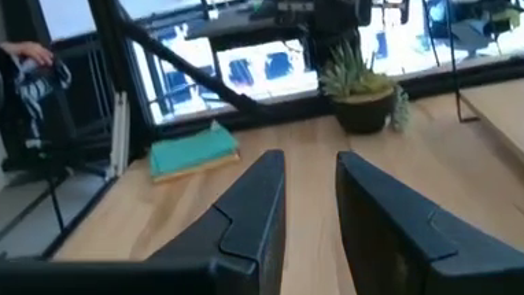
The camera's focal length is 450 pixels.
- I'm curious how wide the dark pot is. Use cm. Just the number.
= 7.9
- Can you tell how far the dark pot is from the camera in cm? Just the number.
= 63.6
